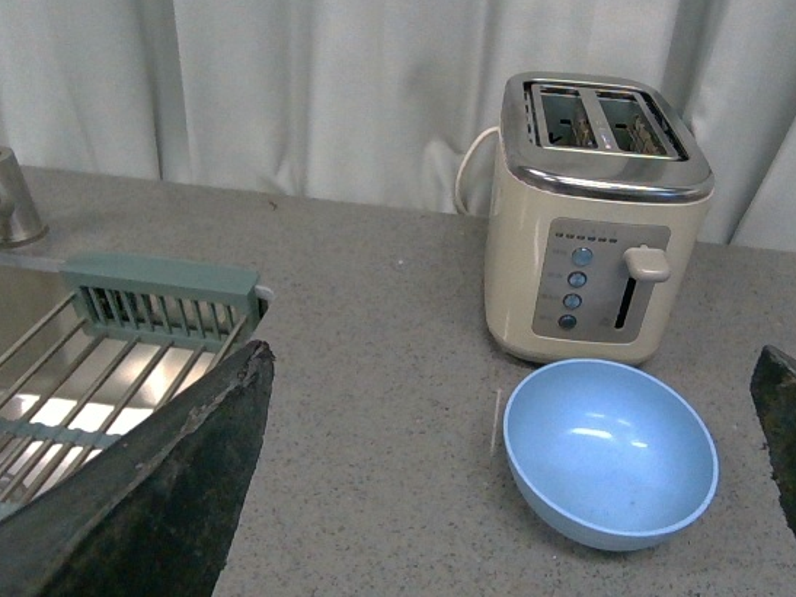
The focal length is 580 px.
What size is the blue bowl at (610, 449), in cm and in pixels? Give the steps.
True size ≈ 13.5 cm
Opposite edges: (550, 364), (666, 538)
Size in the image = sqrt((666 - 550)^2 + (538 - 364)^2) = 209 px
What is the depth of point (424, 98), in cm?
63.1
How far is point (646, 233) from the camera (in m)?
0.403
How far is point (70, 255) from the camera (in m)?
0.593
